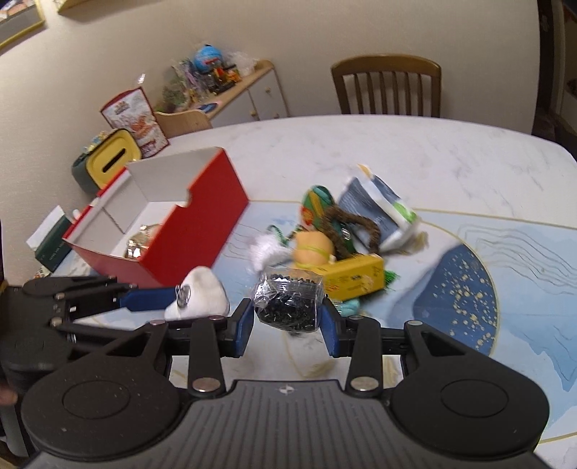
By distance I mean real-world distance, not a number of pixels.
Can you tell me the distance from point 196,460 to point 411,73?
1176mm

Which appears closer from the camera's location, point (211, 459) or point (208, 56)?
point (211, 459)

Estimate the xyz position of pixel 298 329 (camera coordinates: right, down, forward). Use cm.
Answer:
(0.6, 4.3, 12.8)

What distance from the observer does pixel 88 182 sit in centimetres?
58.8

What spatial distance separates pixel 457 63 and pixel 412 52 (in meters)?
0.199

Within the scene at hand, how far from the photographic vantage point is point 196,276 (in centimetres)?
18.2

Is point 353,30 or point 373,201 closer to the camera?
point 373,201

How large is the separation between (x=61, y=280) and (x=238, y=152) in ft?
1.568

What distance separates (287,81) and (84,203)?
3.312ft

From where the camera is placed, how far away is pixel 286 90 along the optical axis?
116.2cm

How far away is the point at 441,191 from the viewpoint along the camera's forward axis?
13.46 inches

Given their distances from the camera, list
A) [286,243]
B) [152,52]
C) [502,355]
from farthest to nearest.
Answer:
1. [152,52]
2. [286,243]
3. [502,355]

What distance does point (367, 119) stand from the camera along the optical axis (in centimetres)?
52.2

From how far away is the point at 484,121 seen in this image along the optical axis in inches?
35.36

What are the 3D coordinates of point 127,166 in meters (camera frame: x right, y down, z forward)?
(-0.325, -0.153, 0.470)

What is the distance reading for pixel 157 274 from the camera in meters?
0.274

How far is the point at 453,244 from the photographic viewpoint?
0.925ft

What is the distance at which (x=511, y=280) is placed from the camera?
227mm

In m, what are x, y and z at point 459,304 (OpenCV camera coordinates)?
(0.182, 0.067, 0.235)

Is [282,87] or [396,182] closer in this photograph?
[396,182]

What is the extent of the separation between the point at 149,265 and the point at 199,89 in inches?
38.46

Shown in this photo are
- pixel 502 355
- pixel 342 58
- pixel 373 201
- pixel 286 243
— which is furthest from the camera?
pixel 342 58

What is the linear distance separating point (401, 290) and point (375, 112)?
999mm
